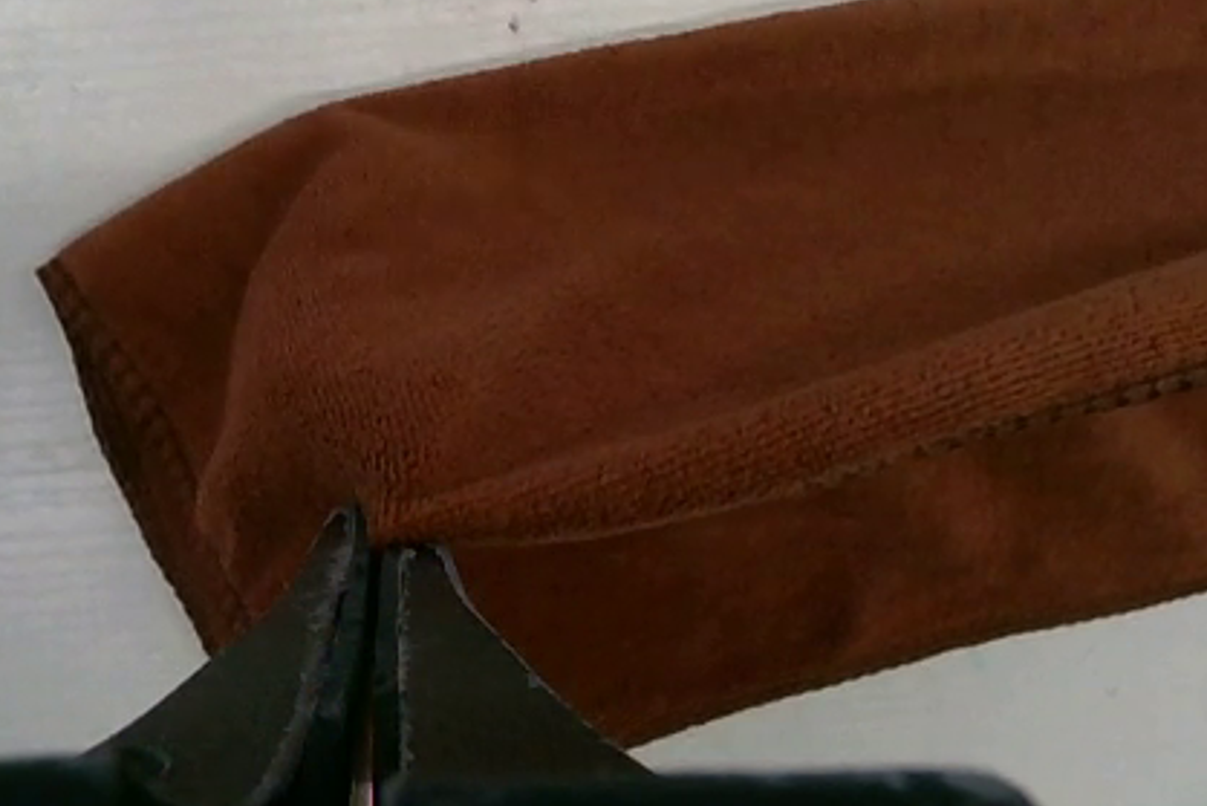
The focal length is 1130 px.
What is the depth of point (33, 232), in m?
0.22
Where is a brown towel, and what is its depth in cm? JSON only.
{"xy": [801, 351], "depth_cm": 21.3}
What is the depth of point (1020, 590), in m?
0.27
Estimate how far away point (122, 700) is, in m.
0.24
